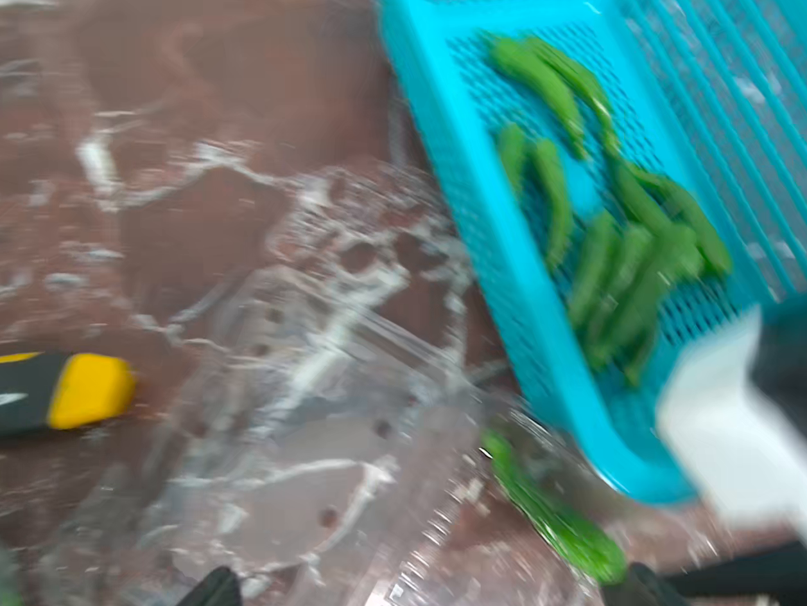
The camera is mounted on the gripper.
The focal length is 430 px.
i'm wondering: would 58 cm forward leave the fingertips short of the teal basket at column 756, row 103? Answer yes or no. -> no
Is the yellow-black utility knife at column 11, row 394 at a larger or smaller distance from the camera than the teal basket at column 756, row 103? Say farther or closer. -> closer
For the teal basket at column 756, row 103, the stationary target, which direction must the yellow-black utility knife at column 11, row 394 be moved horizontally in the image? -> right
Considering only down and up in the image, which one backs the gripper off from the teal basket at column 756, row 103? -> down
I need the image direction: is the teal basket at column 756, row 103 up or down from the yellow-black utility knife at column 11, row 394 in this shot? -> up
